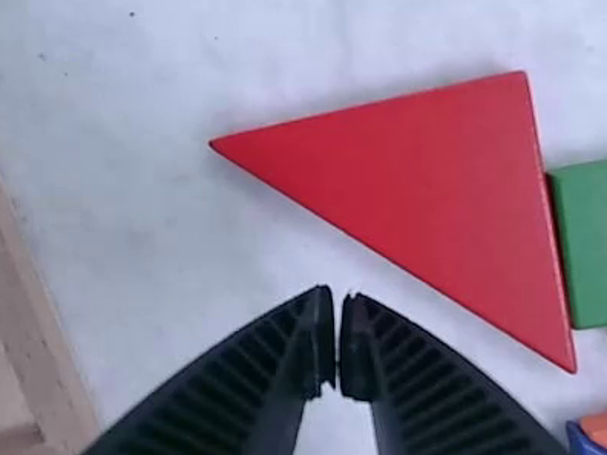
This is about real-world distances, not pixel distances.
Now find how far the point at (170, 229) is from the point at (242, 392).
Estimated: 7.6 cm.
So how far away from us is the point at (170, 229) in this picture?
About 17.3 cm.
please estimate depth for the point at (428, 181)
Somewhere near 15.6 cm.
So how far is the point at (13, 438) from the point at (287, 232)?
~9.0 cm
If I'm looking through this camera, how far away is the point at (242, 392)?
Around 10.5 cm.
